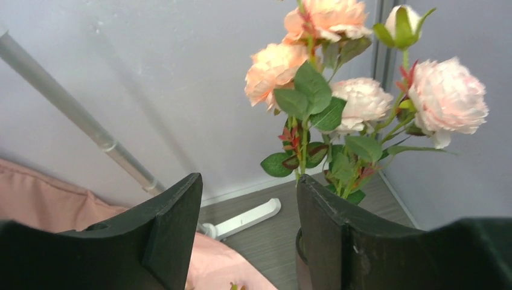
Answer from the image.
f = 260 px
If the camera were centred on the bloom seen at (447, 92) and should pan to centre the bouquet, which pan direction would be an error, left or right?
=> Right.
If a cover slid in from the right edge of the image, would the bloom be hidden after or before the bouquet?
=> Before.
